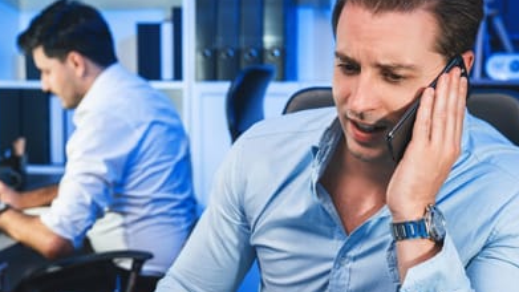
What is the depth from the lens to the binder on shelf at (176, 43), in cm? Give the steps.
Opposite edges: (176, 6), (178, 80)
Real size parallel to the image plane: about 30.4 cm
Apparent size = sqrt((178 - 176)^2 + (80 - 6)^2) = 74 px
Focal length: about 880 px
Depth = focal length * real size / apparent size = 880 * 30.4 / 74 = 361.5 cm
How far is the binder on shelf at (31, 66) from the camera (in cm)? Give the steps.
Opposite edges: (30, 53), (32, 80)
Real size parallel to the image plane: about 11.4 cm
Apparent size = sqrt((32 - 30)^2 + (80 - 53)^2) = 27 px
Depth = focal length * real size / apparent size = 880 * 11.4 / 27 = 371.6 cm
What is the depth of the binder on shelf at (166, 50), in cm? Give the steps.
Opposite edges: (167, 20), (166, 80)
Real size parallel to the image plane: about 25.1 cm
Apparent size = sqrt((167 - 166)^2 + (80 - 20)^2) = 60 px
Depth = focal length * real size / apparent size = 880 * 25.1 / 60 = 368.1 cm
